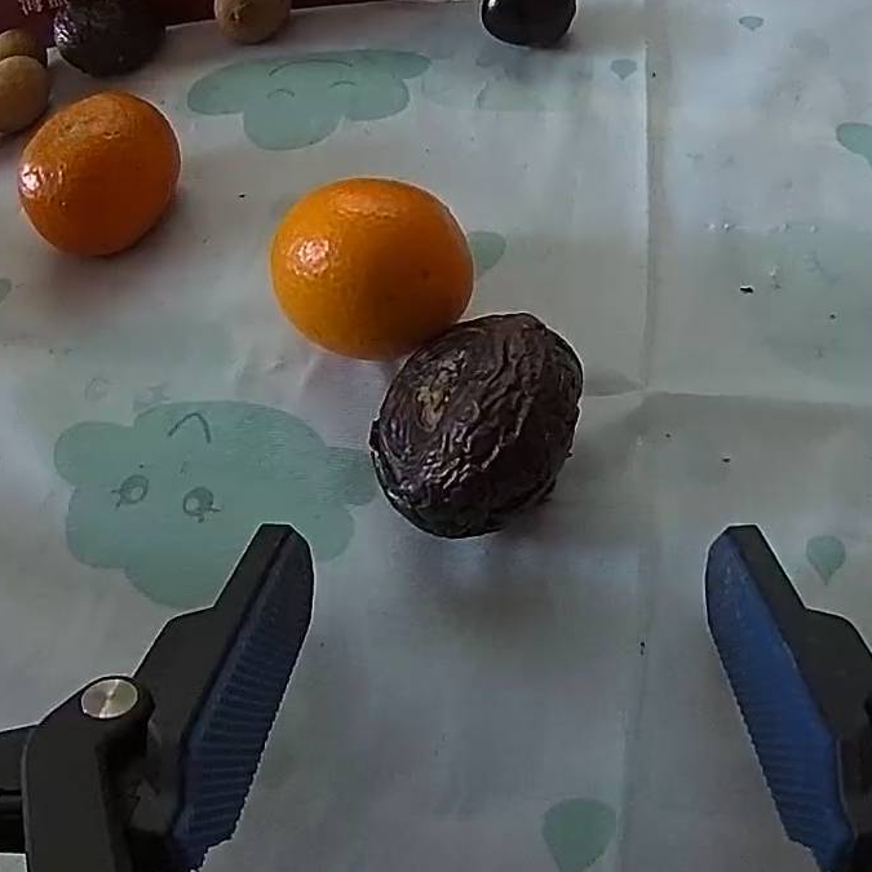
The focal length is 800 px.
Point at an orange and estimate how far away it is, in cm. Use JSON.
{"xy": [372, 271], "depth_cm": 13.4}
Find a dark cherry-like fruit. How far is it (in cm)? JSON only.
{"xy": [530, 9], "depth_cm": 20.6}
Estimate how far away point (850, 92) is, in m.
0.204
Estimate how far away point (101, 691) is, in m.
0.073
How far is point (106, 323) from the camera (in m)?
0.168
